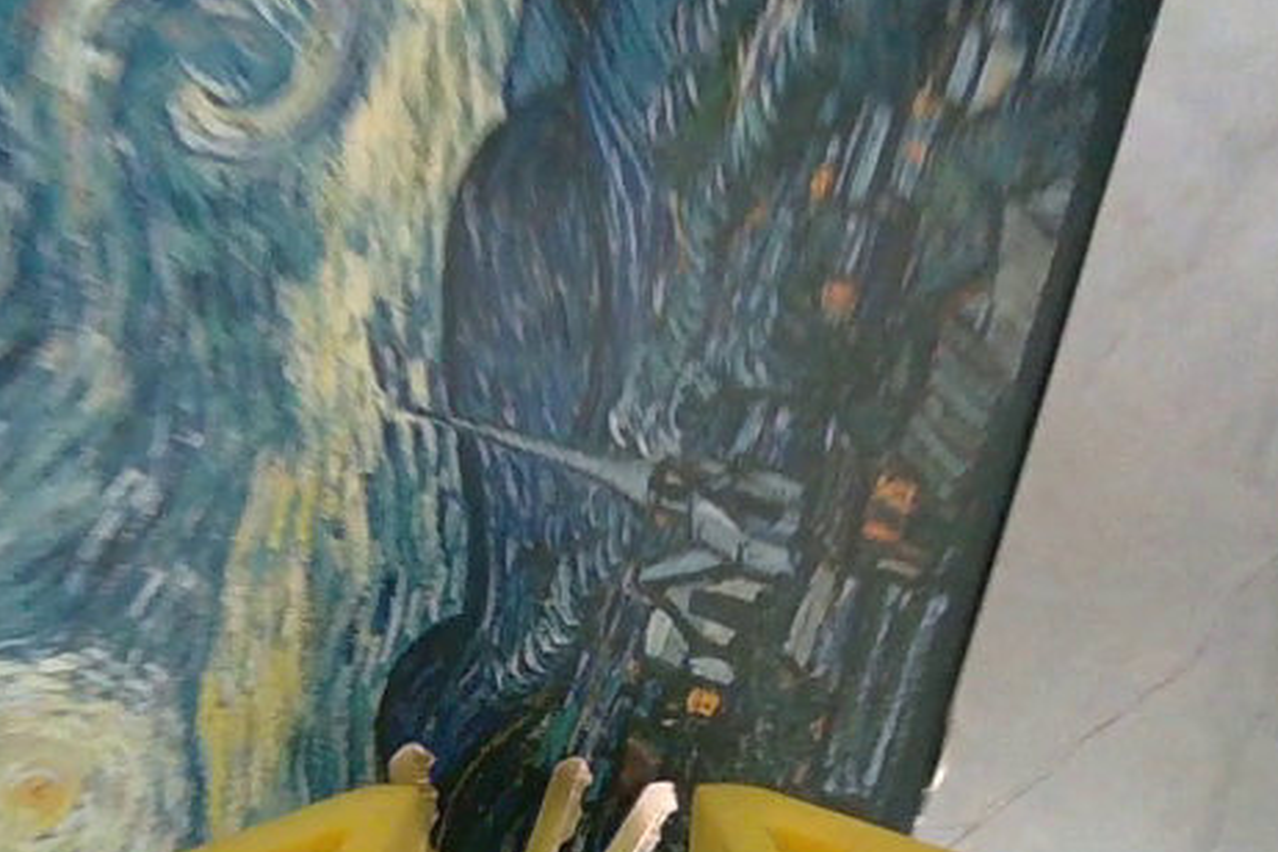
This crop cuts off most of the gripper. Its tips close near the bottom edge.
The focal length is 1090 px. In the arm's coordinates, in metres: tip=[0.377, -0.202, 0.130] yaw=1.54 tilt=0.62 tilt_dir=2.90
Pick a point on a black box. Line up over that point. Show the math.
Black box: pixel (98, 319)
Where the gripper would land: (527, 795)
Error right in the picture: about -0.046 m
Error up in the picture: about 0.051 m
Picture right, in the arm's axes = (cos(yaw), sin(yaw)) = (cos(1.54), sin(1.54)) = (0.031, 1.000)
Picture up, in the arm's axes = (-sin(yaw), cos(yaw)) = (-1.000, 0.031)
Move = error right * picture right + error up * picture up = -0.046 * (0.031, 1.000) + 0.051 * (-1.000, 0.031) = (-0.052, -0.044) m
Target = tip + move = (0.377, -0.202) + (-0.052, -0.044) = (0.325, -0.246) m
Distance to move = sqrt((-0.052)^2 + (-0.044)^2) = 0.068 m
Lined up to begin with (within 0.02 m)? 0.068 >= 0.02, so no
